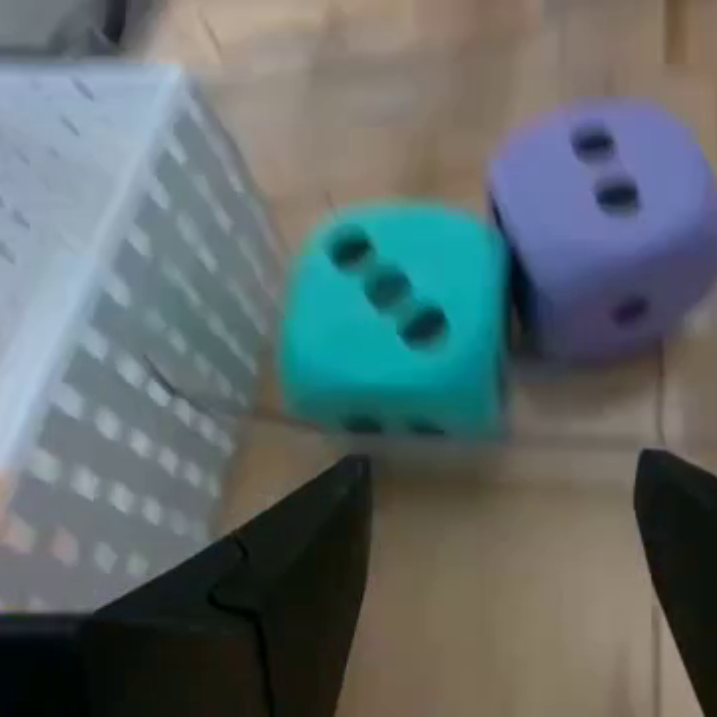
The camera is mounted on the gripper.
Estimate the distance from the fingertips to the purple die at (606, 192). In cm, please. Tell me briefly.
Approximately 16.6 centimeters.
Figure out whether the teal die at (393, 331) lies left or right of the hand. Tell me briefly.
Left, that's it.
Question for the scene: gripper goes 6 centimeters ahead in its facing direction — is the teal die at (393, 331) still beyond it?
Yes.
